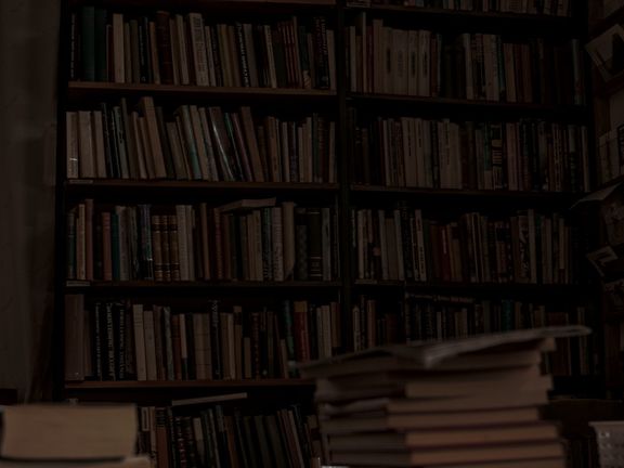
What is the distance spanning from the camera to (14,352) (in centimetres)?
361

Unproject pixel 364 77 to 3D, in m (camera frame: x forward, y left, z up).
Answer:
(3.70, -0.18, 0.52)

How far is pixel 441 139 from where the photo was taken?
377 cm

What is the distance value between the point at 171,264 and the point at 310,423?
67cm

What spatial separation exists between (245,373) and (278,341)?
150mm

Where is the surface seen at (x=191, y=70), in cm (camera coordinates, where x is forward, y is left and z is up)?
(361, 40, 53)

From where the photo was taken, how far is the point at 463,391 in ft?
3.57

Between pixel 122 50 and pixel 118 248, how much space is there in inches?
25.3

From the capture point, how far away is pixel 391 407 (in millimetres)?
1070

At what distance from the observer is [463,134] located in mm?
3810

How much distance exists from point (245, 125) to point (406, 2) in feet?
2.39

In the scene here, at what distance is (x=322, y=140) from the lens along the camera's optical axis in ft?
12.0

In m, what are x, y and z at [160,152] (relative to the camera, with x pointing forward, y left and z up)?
(3.54, 0.48, 0.26)

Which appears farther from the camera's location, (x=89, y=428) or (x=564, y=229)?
(x=564, y=229)

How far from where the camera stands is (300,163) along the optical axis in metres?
3.63

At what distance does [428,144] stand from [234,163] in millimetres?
671

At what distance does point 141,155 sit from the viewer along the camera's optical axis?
139 inches

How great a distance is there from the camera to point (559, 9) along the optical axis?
12.9 feet

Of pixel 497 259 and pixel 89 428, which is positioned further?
pixel 497 259

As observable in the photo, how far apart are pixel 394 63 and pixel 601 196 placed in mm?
816
